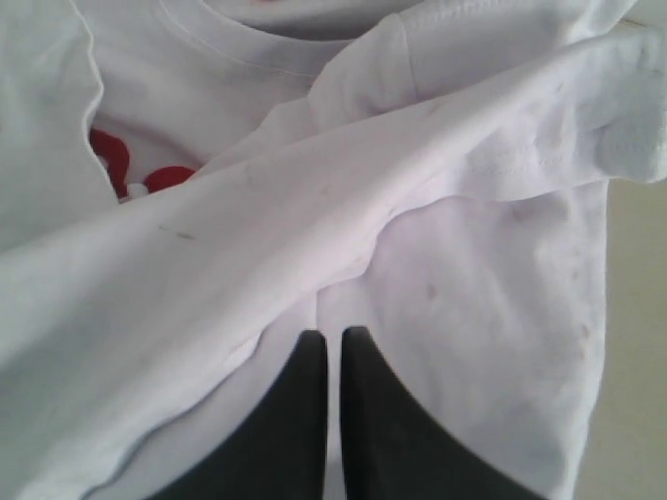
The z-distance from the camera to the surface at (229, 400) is 20.2 cm.
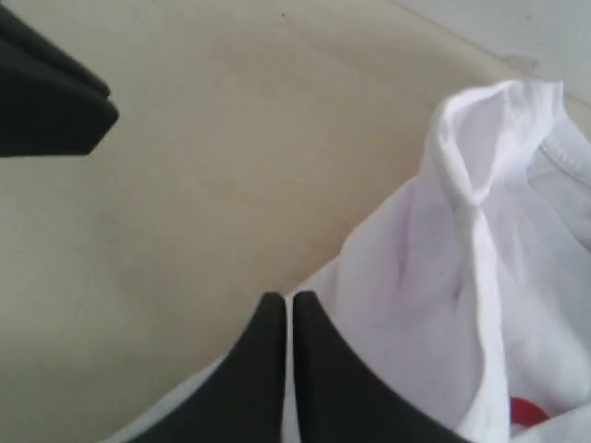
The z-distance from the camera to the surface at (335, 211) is 24.7 cm.
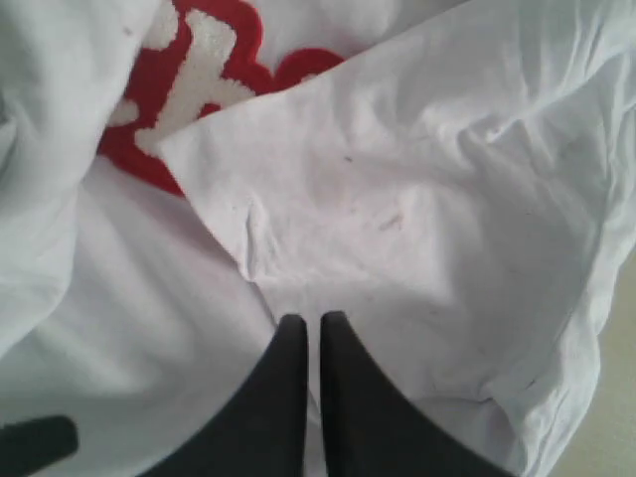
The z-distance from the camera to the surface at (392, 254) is 23.0 cm.
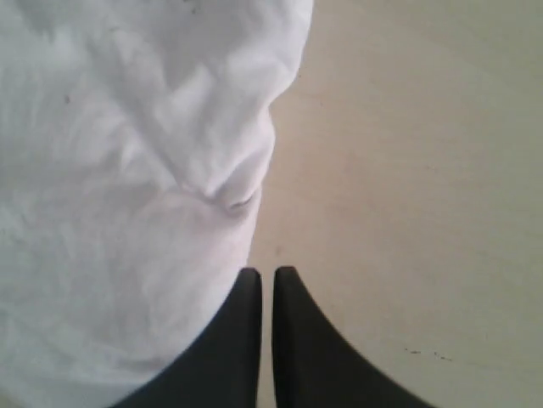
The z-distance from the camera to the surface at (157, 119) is 20.9 cm.
